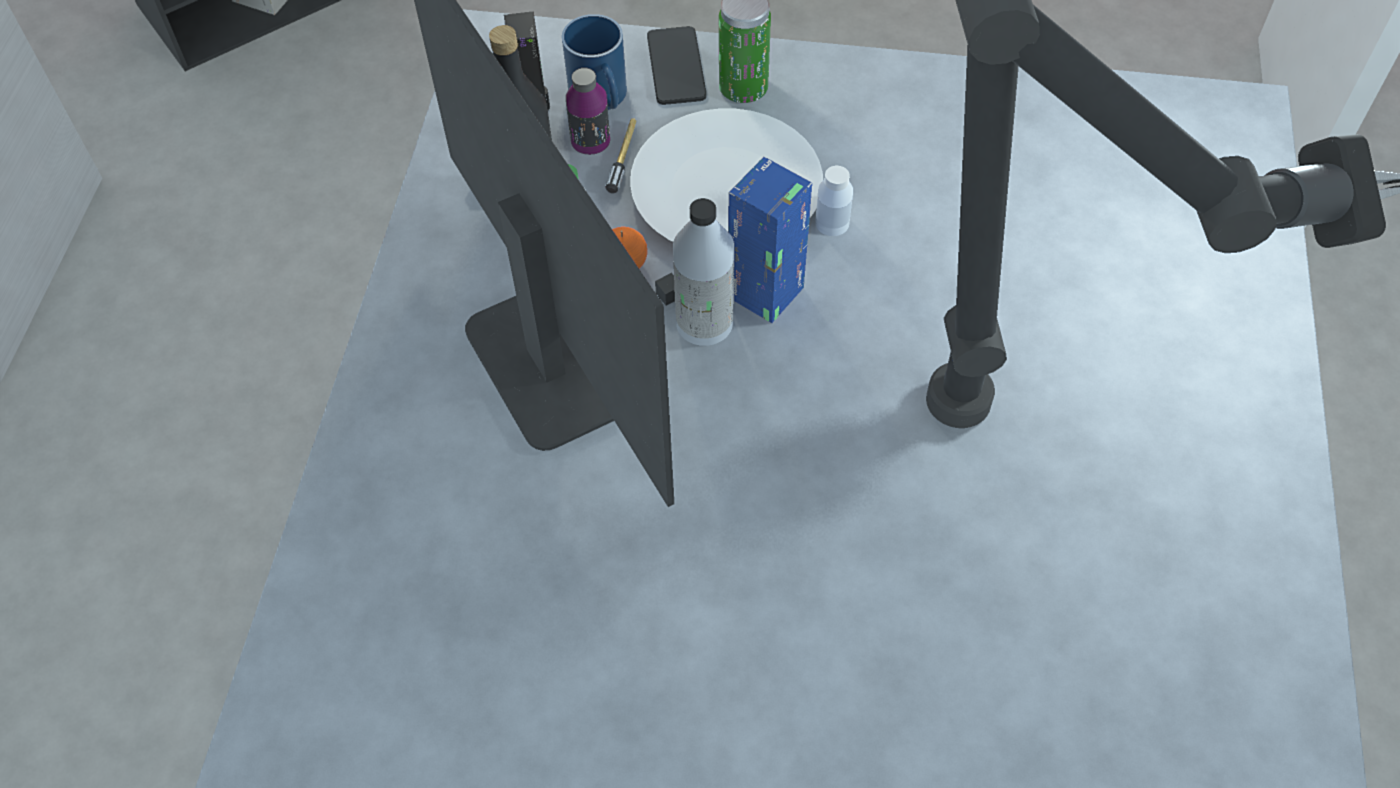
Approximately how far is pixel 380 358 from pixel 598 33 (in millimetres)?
550

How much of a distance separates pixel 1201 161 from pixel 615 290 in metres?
0.524

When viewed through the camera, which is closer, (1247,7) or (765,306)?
(765,306)

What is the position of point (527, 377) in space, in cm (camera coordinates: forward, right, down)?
(168.3, -20.5, -2.0)

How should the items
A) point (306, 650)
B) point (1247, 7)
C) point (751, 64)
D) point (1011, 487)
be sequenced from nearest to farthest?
point (306, 650), point (1011, 487), point (751, 64), point (1247, 7)

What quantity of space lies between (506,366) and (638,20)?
1700mm

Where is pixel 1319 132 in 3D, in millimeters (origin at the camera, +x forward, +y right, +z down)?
(2639, 1156, -488)

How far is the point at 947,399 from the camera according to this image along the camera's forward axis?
1630 mm

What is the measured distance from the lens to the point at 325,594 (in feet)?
5.062

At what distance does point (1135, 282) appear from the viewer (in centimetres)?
176.3

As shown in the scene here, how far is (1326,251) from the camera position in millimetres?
2802

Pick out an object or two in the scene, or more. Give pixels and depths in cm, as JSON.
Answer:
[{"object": "monitor", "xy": [549, 267], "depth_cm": 151.6}]

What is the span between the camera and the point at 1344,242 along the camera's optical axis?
1323 mm

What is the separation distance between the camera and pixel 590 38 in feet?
6.311

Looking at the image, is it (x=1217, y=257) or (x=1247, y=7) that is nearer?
(x=1217, y=257)

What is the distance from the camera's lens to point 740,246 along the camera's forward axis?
165.6 cm

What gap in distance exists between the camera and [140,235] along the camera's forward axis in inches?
112.57

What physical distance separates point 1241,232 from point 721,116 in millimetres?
836
